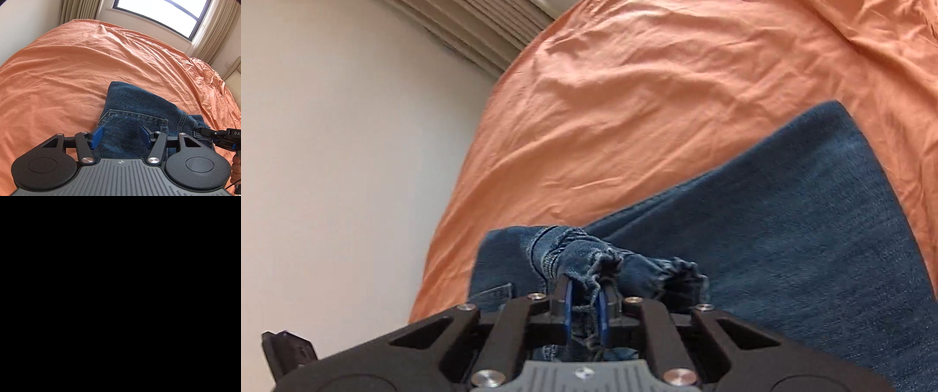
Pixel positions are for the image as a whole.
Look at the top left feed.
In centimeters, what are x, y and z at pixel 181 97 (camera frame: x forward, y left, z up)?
(39.9, -23.7, 1.3)

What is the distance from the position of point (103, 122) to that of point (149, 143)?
0.086 m

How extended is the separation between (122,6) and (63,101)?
168.8 cm

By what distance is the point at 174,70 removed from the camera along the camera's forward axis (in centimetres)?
54.9

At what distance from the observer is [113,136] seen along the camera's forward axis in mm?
155

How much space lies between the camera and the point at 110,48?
0.438 metres

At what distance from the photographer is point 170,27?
4.488 feet

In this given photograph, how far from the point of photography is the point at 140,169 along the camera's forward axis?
5.3 cm

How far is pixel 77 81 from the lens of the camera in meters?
0.277

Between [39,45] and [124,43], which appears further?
[124,43]

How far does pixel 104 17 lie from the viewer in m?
1.203

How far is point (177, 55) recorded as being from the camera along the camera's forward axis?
763 mm

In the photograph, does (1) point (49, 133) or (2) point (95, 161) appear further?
(1) point (49, 133)

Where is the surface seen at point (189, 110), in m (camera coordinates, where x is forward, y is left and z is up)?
(0.365, -0.256, -0.036)

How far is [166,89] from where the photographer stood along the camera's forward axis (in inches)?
15.65

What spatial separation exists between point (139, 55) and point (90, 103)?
1.263ft

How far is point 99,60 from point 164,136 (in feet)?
1.111

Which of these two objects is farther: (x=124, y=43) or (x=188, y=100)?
(x=124, y=43)

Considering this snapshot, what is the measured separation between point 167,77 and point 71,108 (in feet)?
1.345

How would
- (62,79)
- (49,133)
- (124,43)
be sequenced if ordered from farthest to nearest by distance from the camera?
(124,43), (62,79), (49,133)

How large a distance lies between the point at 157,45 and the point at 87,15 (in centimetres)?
98.8

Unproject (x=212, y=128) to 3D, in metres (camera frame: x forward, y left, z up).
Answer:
(0.344, -0.383, -0.115)

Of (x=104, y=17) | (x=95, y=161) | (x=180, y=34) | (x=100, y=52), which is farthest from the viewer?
(x=180, y=34)
